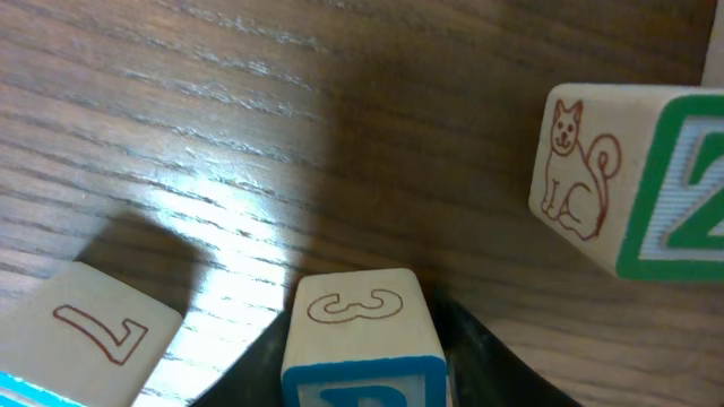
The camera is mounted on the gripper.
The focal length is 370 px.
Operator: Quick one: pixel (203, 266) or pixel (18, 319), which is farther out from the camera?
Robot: pixel (203, 266)
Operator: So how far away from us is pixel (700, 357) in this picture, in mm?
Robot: 106
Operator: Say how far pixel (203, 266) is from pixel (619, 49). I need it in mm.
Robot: 105
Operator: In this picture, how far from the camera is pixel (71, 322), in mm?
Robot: 75
